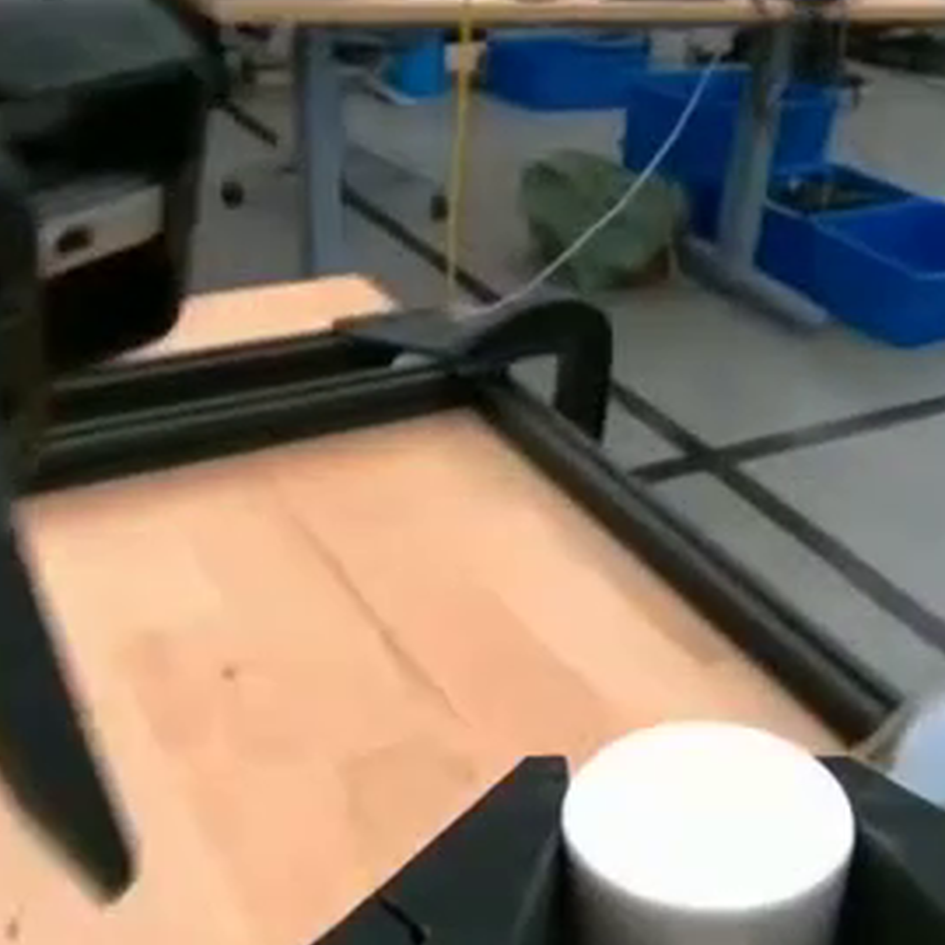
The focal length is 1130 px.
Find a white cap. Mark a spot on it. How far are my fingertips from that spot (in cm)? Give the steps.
Where the fingertips would meet: at (685, 798), depth ~ 10.9 cm
White cap: at (705, 810), depth ~ 8.7 cm
Ahead = object depth - fingertip depth = 8.7 - 10.9 = -2.2 cm
Right of the fingertips ~ -0.1 cm
Down from the fingertips ~ -0.3 cm
Distance = sqrt(ahead**2 + right**2 + down**2) = sqrt((-2.2)**2 + (-0.1)**2 + (-0.3)**2) = 2.2 cm
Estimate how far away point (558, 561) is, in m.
0.47
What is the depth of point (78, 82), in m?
0.14
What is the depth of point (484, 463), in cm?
53.1
